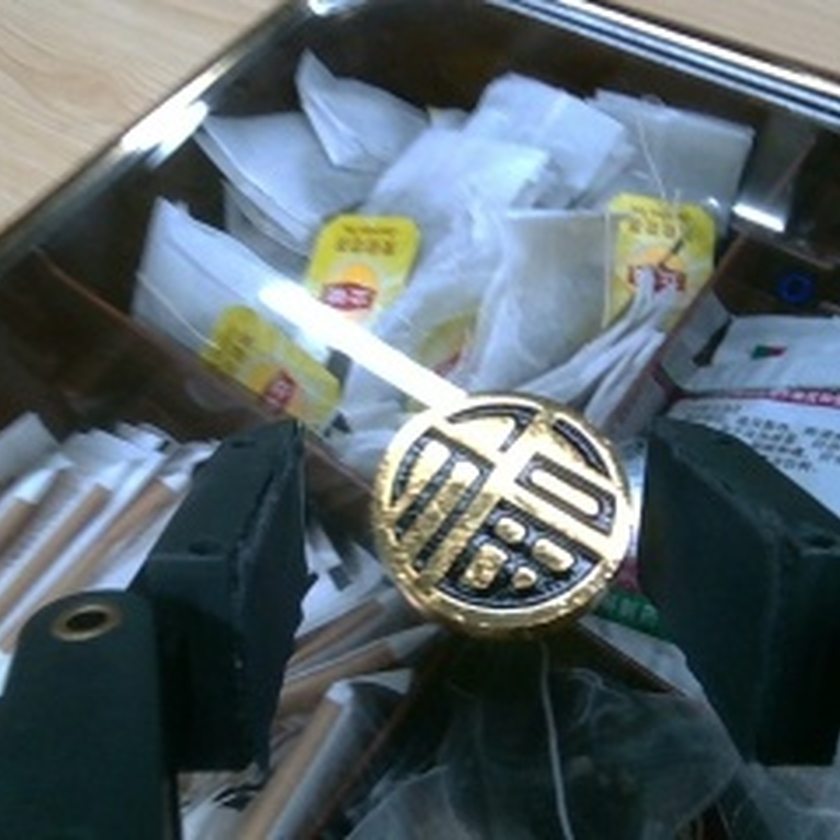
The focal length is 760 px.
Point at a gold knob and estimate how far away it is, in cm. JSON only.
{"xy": [502, 509], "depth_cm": 9.8}
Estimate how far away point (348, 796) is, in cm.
10.8
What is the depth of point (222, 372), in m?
0.15
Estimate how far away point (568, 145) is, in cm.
17.6
